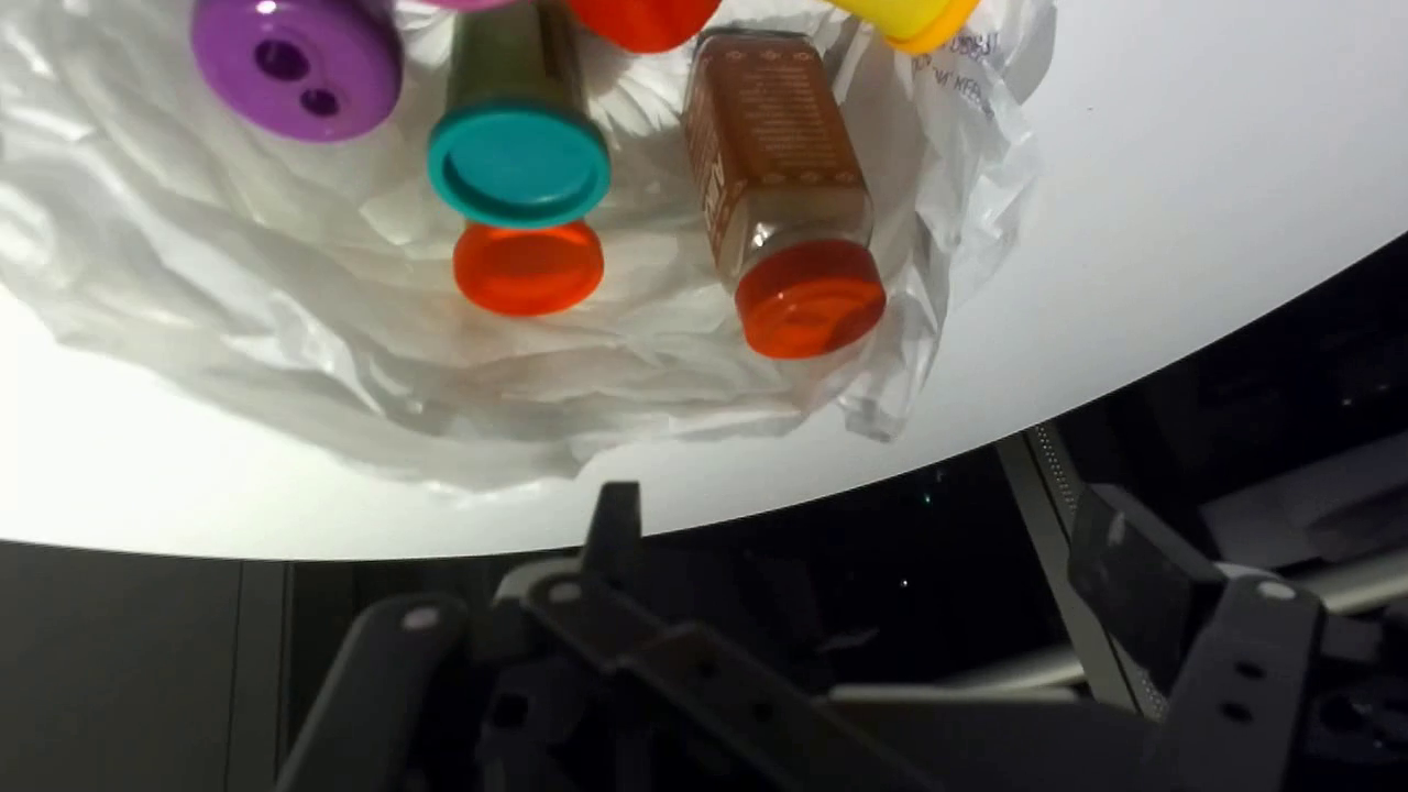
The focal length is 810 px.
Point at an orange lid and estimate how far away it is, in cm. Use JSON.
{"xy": [809, 298], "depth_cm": 23.8}
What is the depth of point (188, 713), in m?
2.088
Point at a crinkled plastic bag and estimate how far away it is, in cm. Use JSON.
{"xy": [227, 251], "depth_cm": 19.6}
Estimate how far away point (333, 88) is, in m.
0.199
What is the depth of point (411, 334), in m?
0.249
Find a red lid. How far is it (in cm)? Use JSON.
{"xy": [638, 31], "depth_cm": 22.3}
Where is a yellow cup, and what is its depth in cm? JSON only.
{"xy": [921, 31], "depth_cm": 22.8}
